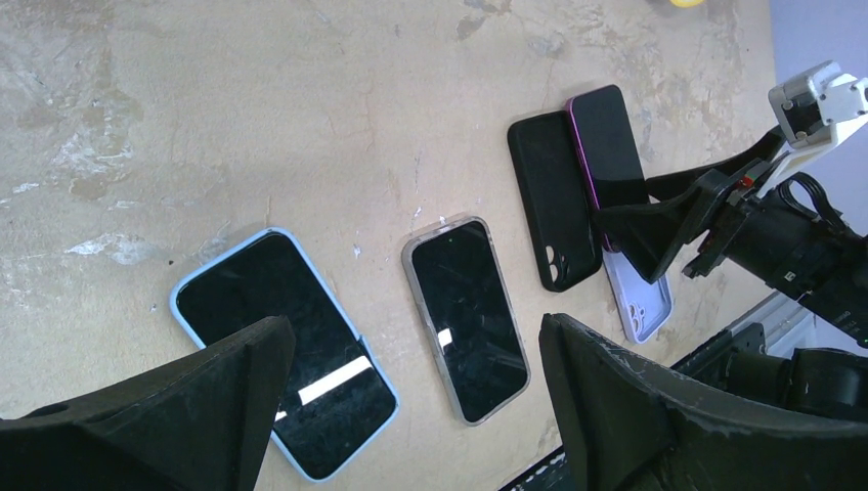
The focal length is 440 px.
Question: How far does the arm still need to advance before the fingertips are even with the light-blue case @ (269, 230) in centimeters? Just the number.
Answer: 10

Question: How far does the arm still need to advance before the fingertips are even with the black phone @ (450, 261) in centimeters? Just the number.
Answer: 13

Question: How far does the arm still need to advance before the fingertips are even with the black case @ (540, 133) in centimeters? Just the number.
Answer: 24

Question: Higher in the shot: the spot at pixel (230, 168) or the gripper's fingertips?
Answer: The spot at pixel (230, 168).

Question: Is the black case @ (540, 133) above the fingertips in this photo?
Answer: Yes.

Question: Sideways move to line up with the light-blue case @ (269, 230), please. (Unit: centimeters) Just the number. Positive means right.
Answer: -9

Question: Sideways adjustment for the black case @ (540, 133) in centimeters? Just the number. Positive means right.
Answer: +9

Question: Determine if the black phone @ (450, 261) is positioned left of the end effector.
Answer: No.

